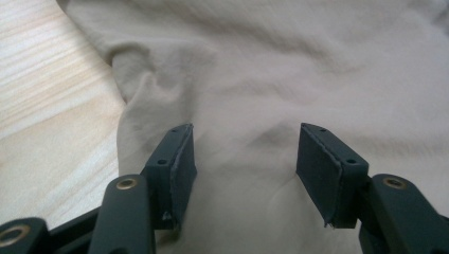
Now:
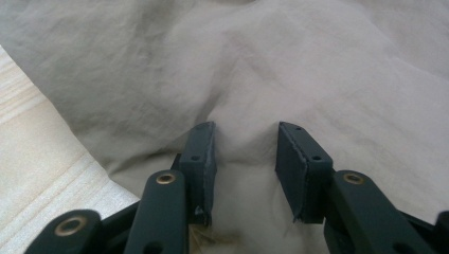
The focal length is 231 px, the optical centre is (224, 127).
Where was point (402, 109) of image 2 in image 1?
out of view
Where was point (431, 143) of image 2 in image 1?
out of view
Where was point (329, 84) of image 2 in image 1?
[398, 58]
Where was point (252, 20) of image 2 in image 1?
out of view
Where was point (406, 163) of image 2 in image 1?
out of view
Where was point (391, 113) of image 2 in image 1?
out of view
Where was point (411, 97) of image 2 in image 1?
out of view
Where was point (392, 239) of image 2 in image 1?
on the gripper
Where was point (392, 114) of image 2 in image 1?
out of view
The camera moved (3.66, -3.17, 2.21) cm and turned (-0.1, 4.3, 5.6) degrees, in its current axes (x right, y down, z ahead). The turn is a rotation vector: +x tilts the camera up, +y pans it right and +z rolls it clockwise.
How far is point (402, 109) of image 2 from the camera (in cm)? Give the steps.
Same point in image 1: out of view, so can't triangulate
Depth by eye: about 13.1 cm
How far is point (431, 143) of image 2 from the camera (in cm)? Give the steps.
Same point in image 1: out of view, so can't triangulate
Depth by eye: about 11.7 cm
